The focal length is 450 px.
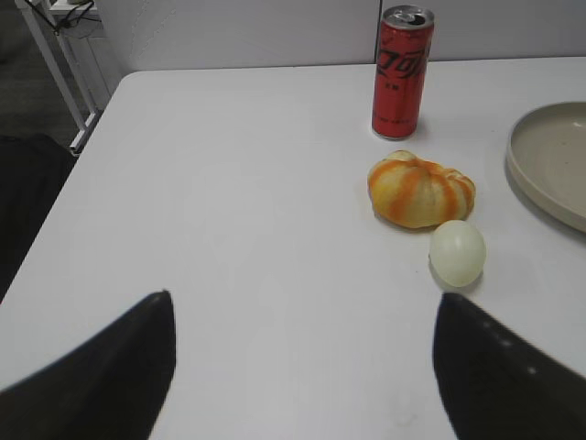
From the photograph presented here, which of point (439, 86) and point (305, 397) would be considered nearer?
point (305, 397)

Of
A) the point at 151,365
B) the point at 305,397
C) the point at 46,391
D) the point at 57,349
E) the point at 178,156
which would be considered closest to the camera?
the point at 46,391

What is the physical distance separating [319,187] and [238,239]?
113mm

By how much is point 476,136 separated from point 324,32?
27.0 cm

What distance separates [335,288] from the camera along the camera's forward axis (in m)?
0.42

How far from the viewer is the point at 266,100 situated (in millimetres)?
642

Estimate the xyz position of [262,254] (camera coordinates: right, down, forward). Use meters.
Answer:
(-0.033, 0.047, 0.448)

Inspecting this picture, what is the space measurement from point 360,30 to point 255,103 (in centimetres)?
19.0

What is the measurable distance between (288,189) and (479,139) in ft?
0.80

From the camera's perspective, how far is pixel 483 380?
0.300 ft

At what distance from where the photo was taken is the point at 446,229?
0.40 m

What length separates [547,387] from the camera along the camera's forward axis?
0.247ft

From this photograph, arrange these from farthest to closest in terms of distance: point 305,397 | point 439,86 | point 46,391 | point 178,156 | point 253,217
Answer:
point 439,86
point 178,156
point 253,217
point 305,397
point 46,391

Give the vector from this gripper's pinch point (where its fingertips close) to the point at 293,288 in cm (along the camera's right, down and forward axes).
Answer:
(-0.4, 4.3, 29.8)

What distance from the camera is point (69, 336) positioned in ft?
1.30

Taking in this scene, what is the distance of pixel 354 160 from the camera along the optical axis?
0.54m

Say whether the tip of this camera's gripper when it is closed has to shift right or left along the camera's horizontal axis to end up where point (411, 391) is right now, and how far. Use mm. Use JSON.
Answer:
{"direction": "right", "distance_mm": 87}

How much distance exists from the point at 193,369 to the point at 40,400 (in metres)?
0.32

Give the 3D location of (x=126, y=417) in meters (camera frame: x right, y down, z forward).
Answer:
(-0.034, 0.043, 0.092)

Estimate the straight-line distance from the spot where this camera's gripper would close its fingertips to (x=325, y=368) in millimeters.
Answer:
263

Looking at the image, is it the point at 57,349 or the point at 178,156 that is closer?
the point at 57,349

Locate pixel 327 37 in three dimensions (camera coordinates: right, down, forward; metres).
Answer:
(0.047, -0.253, 0.671)

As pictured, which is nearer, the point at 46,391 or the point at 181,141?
the point at 46,391

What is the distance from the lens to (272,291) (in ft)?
1.37

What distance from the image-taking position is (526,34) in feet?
2.16

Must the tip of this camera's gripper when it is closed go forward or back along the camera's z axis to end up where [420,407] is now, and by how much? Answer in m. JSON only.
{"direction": "forward", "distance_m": 0.219}

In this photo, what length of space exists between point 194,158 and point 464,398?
49.9 cm
